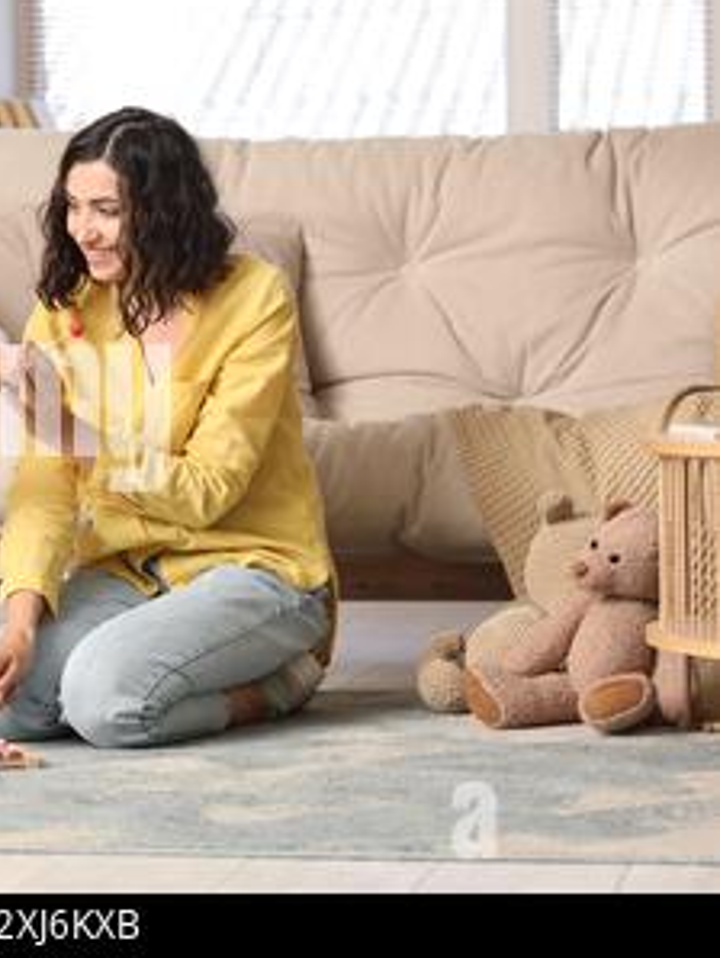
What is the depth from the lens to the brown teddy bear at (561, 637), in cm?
459.4
